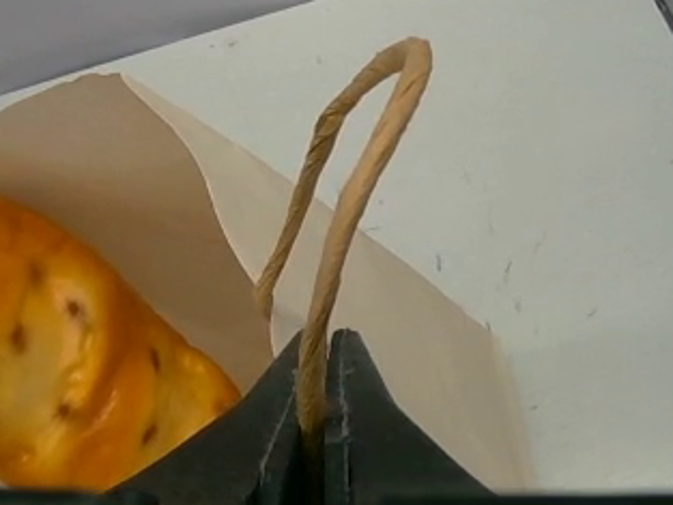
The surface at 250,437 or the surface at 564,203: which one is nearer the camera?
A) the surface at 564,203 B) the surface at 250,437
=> B
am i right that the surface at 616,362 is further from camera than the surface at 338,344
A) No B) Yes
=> B
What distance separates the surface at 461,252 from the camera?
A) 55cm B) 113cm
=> A
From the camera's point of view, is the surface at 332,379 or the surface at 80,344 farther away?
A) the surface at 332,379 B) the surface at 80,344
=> B
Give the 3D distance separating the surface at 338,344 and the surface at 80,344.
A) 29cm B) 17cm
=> B
